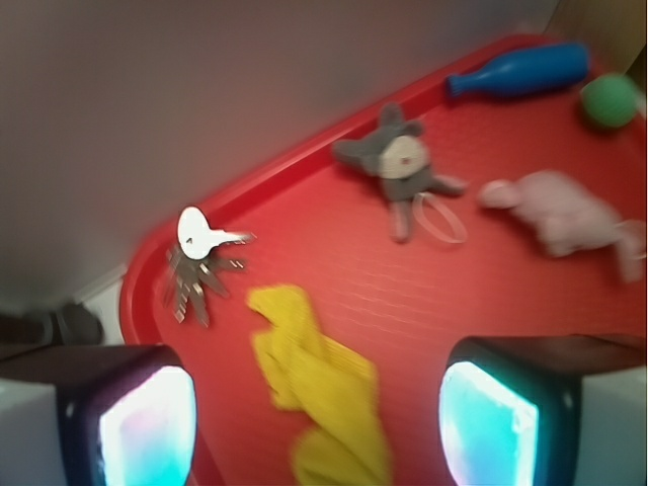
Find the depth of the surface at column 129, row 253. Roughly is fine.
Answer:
28 centimetres
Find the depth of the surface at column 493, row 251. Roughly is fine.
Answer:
23 centimetres
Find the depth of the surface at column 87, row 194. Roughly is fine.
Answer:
21 centimetres
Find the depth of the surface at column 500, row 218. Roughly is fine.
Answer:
23 centimetres
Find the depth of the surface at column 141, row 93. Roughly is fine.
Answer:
18 centimetres
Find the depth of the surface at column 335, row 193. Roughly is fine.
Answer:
26 centimetres
